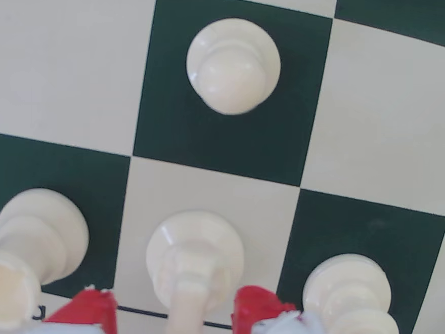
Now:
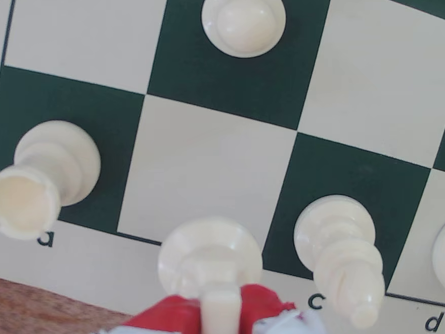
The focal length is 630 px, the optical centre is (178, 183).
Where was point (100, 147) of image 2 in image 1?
[86, 215]
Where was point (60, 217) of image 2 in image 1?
[48, 294]
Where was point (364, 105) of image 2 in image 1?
[374, 153]
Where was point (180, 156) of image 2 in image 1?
[174, 221]
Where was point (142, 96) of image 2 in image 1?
[128, 158]
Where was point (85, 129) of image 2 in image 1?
[69, 197]
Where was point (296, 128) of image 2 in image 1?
[298, 184]
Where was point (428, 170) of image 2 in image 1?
out of view
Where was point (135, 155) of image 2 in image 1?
[125, 222]
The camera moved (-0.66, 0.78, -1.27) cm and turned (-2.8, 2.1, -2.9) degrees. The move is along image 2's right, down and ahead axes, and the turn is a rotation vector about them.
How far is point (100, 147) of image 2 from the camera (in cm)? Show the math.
In image 1: (86, 215)
Lens distortion: small
Without the rotation = (86, 215) rotated by (2.8, -2.1, 2.9) degrees = (62, 179)
Parallax in x = 62 - 100 = -38 px
Pixels from centre = 62 - 178 = -116 px
Depth = (focal length * move right - pixels from centre * move ahead) / parallax = (630 * (-0.66) - (-116) * (-1.27)) / (-38) = (-415.8 - 147.32) / (-38) = -563.12 / (-38) = 14.8 cm
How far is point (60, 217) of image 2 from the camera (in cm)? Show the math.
In image 1: (48, 294)
Lens distortion: too large to triangulate
Depth ~ 15.6 cm
